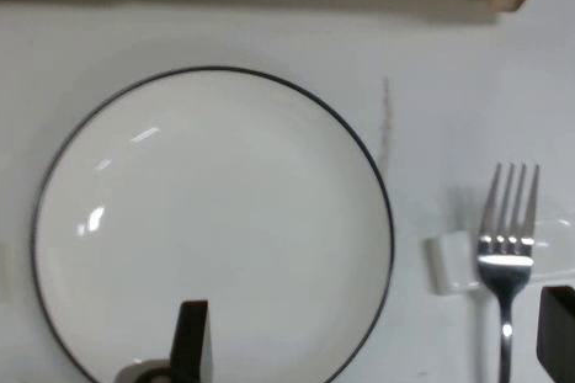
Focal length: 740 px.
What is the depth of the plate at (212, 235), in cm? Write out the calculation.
Real size ≈ 18.2 cm
Edge pixels: (36, 211), (393, 255)
Apparent size = √((393 − 36)² + (255 − 211)²) = 360 px
Depth = focal length × real size / apparent size = 740 × 18.2 / 360 = 37.4 cm
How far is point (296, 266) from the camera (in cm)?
39.9
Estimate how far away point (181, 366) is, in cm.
14.6
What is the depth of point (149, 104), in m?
0.399
